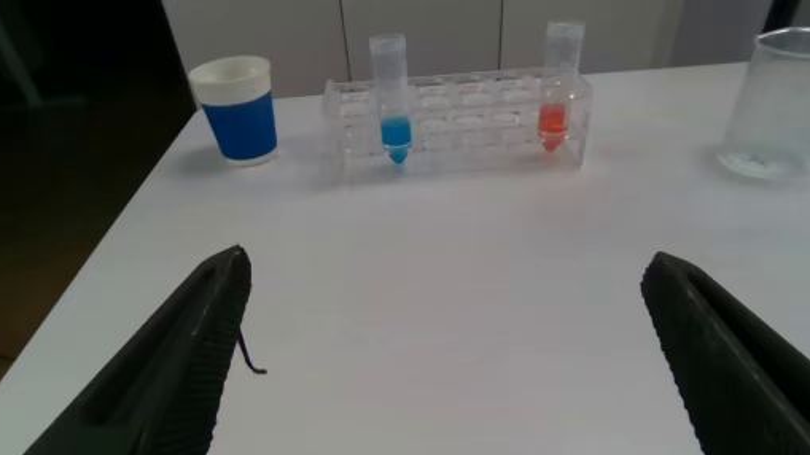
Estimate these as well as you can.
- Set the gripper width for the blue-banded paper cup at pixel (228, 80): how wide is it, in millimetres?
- 62 mm
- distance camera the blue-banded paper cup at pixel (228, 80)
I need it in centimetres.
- 51.4 cm
